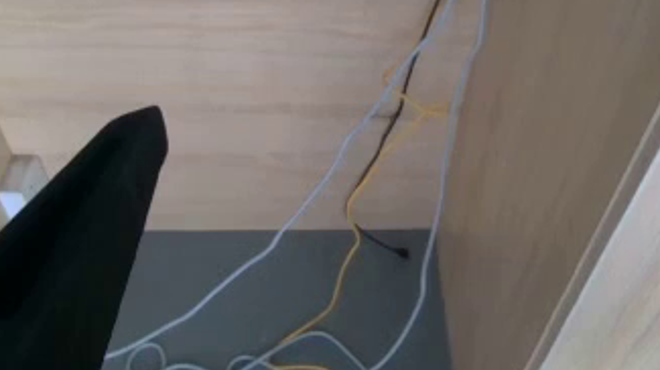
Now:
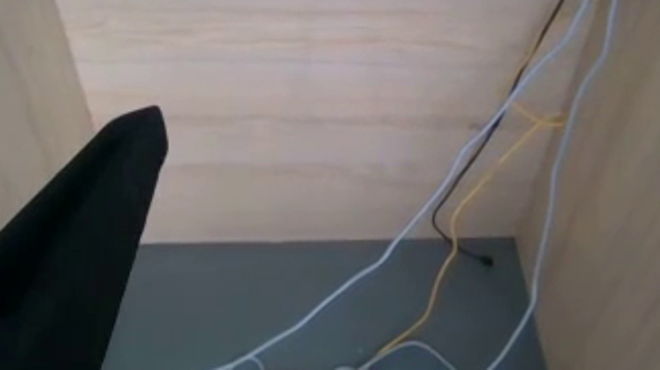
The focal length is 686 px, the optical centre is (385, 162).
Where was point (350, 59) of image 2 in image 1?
[240, 47]
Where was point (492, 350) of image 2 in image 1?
[397, 342]
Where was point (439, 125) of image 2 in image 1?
[340, 114]
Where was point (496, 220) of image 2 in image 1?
[412, 212]
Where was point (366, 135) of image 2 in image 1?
[267, 123]
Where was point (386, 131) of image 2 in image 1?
[287, 119]
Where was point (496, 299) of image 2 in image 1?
[407, 292]
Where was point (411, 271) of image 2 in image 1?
[319, 261]
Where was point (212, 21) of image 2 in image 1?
[95, 6]
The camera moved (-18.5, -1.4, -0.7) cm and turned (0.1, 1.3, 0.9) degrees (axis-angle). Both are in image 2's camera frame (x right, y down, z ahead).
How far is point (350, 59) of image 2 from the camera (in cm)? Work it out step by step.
Same point in image 1: (240, 47)
Lens distortion: small
Without the rotation = (240, 47) rotated by (-0.1, -1.3, -0.9) degrees = (222, 50)
Shift in x = 222 - 350 = -128 px
Pixels from centre = 222 - 385 = -163 px
Depth = (focal length * move right - pixels from centre * move ahead) / shift = (686 * (-18.5) - (-163) * (-0.7)) / (-128) = (-12691 - 114.1) / (-128) = -12805.1 / (-128) = 100.0 cm
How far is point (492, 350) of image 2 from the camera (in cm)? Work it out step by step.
Same point in image 1: (397, 342)
Lens distortion: small
Without the rotation = (397, 342) rotated by (-0.1, -1.3, -0.9) degrees = (384, 343)
Shift in x = 384 - 492 = -108 px
Pixels from centre = 384 - 385 = -1 px
Depth = (focal length * move right - pixels from centre * move ahead) / shift = (686 * (-18.5) - (-1) * (-0.7)) / (-108) = (-12691 - 0.7) / (-108) = -12691.7 / (-108) = 117.5 cm
